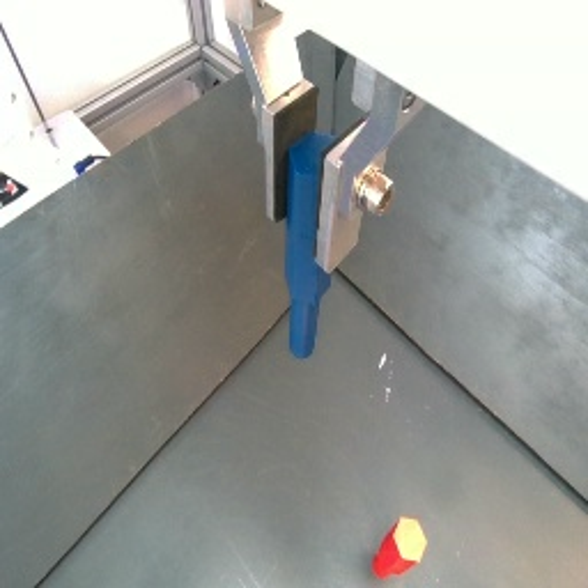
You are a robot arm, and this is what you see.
| depth at point (x=67, y=102) | 681 mm |
| Euclidean point (x=380, y=253)–point (x=67, y=102) | 630 mm |
| point (x=246, y=145) distance to camera | 413 mm |
| Distance (point (x=299, y=182), point (x=279, y=44)) | 37 mm |
| camera-to-point (x=279, y=44) distance | 126 mm |
| point (x=396, y=492) or point (x=380, y=253) in front | Point (x=396, y=492) |
| point (x=453, y=217) z distance from camera | 401 mm |
| point (x=299, y=182) range from camera | 137 mm |
